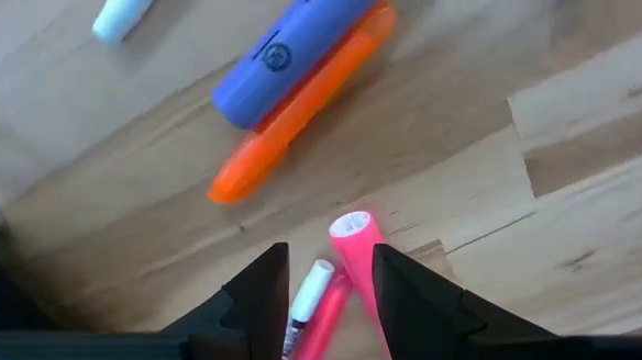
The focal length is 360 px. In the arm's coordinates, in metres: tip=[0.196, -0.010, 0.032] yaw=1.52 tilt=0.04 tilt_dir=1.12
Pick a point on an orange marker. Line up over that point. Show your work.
Orange marker: pixel (255, 158)
Spot straight below the gripper: (327, 223)
Offset right in the image ≈ -0.025 m
Offset up in the image ≈ 0.028 m
Image right, in the arm's axes = (cos(yaw), sin(yaw)) = (cos(1.52), sin(1.52)) = (0.051, 0.999)
Image up, in the arm's axes = (-sin(yaw), cos(yaw)) = (-0.999, 0.051)
Move = offset right × image right + offset up × image up = -0.025 × (0.051, 0.999) + 0.028 × (-0.999, 0.051) = (-0.029, -0.024) m
New position = tip + move = (0.196, -0.010) + (-0.029, -0.024) = (0.167, -0.034) m
Length of the move = √((-0.029)² + (-0.024)²) = 0.038 m
Lined up already (within 0.02 m)? 0.038 ≥ 0.02, so no
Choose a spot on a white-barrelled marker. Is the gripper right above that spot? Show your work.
White-barrelled marker: pixel (314, 284)
Spot straight below the gripper: (327, 223)
Offset right in the image ≈ -0.005 m
Offset up in the image ≈ -0.028 m
Image right, in the arm's axes = (cos(yaw), sin(yaw)) = (cos(1.52), sin(1.52)) = (0.051, 0.999)
Image up, in the arm's axes = (-sin(yaw), cos(yaw)) = (-0.999, 0.051)
Move = offset right × image right + offset up × image up = -0.005 × (0.051, 0.999) + (-0.028) × (-0.999, 0.051) = (0.028, -0.006) m
New position = tip + move = (0.196, -0.010) + (0.028, -0.006) = (0.224, -0.016) m
Length of the move = √(0.028² + (-0.006)²) = 0.029 m
Lined up (within 0.02 m)? 0.029 ≥ 0.02, so no
